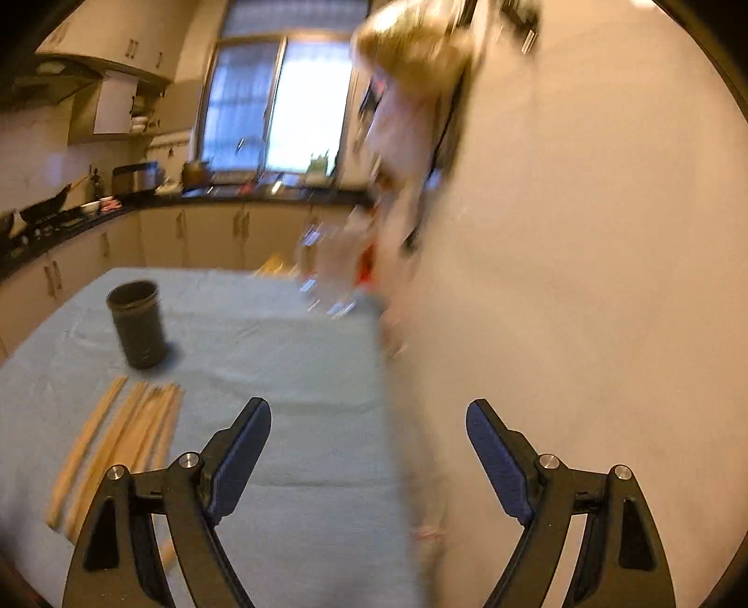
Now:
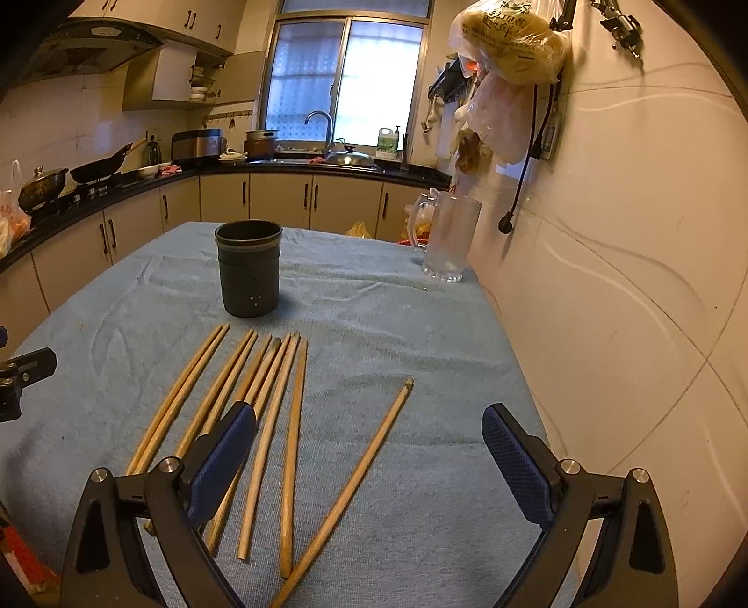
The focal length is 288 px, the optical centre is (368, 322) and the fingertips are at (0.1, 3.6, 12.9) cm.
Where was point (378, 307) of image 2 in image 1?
[253, 351]
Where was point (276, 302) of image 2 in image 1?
[165, 353]
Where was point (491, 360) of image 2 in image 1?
[354, 399]
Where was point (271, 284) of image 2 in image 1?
[156, 338]
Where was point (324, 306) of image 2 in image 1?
[205, 353]
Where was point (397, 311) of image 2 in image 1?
[270, 354]
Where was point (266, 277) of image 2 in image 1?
[152, 332]
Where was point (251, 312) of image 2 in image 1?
[144, 364]
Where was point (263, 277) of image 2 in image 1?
[150, 332]
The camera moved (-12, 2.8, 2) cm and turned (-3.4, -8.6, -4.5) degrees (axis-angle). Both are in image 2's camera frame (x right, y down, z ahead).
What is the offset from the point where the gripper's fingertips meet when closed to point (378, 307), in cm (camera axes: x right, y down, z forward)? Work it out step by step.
Same point in image 1: (253, 351)
Lens distortion: too large to triangulate
Depth ~ 39.1 cm
Right of the camera = (x - centre x) * depth / focal length = (378 - 368) * 39.1 / 288 = 1.4 cm
Down from the camera = (y - centre y) * depth / focal length = (307 - 322) * 39.1 / 288 = -2.0 cm
Offset = (right, down, depth) - fingertips = (1.4, -2.0, 39.1) - (0.1, 3.6, 12.9) = (1.3, -5.6, 26.2) cm
Between the fingers? no
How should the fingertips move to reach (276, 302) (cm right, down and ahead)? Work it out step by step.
Same point in image 1: (165, 353)
Lens distortion: too large to triangulate
Depth ~ 35.3 cm
Right of the camera ~ -11.6 cm
Down from the camera ~ -2.6 cm
Offset = (right, down, depth) - fingertips = (-11.6, -2.6, 35.3) - (0.1, 3.6, 12.9) = (-11.7, -6.2, 22.4) cm
Between the fingers? no
